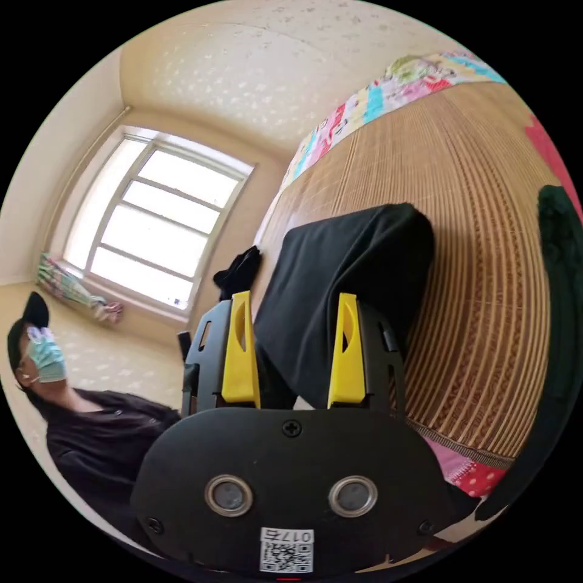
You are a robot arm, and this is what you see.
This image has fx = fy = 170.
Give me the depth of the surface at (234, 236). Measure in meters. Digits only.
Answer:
1.352
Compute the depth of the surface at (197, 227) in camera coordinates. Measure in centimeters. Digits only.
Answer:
136.8
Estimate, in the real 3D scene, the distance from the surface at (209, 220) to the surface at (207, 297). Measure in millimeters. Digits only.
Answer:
733
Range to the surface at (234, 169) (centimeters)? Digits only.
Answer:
134.0
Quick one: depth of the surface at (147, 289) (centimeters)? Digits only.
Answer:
123.8
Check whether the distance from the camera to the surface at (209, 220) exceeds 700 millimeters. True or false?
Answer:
True.
